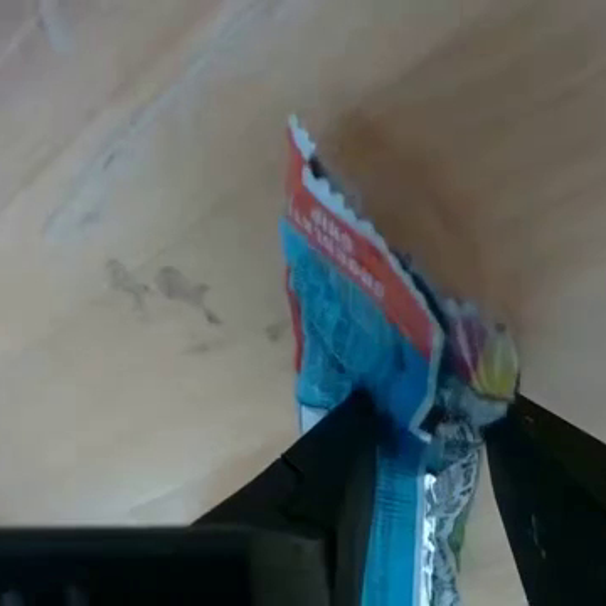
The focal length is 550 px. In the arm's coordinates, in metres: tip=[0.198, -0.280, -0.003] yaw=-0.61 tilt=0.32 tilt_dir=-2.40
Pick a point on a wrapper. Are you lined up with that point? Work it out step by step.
Wrapper: at (413, 386)
Going straight down, the gripper lands at: (427, 403)
Gap right in the image ≈ -0.003 m
Gap up in the image ≈ 0.016 m
Image right, in the arm's axes = (cos(yaw), sin(yaw)) = (cos(-0.61), sin(-0.61)) = (0.820, -0.573)
Image up, in the arm's axes = (-sin(yaw), cos(yaw)) = (0.573, 0.820)
Move = gap right * image right + gap up * image up = -0.003 * (0.820, -0.573) + 0.016 * (0.573, 0.820) = (0.007, 0.015) m
Goal = tip + move = (0.198, -0.280) + (0.007, 0.015) = (0.205, -0.265) m
Distance to move = sqrt(0.007^2 + 0.015^2) = 0.017 m
Lined up (within 0.02 m)? 0.017 < 0.02, so yes
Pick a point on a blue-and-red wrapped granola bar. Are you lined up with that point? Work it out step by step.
Blue-and-red wrapped granola bar: at (357, 288)
Going straight down, the gripper lands at: (427, 403)
Gap right in the image ≈ -0.013 m
Gap up in the image ≈ 0.030 m
Image right, in the arm's axes = (cos(yaw), sin(yaw)) = (cos(-0.61), sin(-0.61)) = (0.820, -0.573)
Image up, in the arm's axes = (-sin(yaw), cos(yaw)) = (0.573, 0.820)
Move = gap right * image right + gap up * image up = -0.013 * (0.820, -0.573) + 0.030 * (0.573, 0.820) = (0.007, 0.032) m
Goal = tip + move = (0.198, -0.280) + (0.007, 0.032) = (0.205, -0.248) m
Distance to move = sqrt(0.007^2 + 0.032^2) = 0.033 m
Lined up (within 0.02 m)? 0.033 >= 0.02, so no
